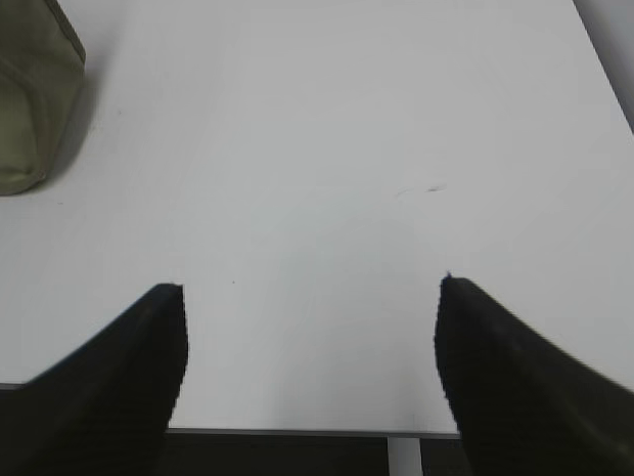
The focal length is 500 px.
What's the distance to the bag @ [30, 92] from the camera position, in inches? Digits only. 14.0
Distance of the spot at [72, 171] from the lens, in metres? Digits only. 0.388
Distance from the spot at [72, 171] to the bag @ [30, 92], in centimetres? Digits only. 6.3
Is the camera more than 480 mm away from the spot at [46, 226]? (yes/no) no
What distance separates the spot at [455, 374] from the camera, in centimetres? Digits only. 11.0
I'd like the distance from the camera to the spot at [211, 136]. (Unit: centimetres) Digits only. 41.0
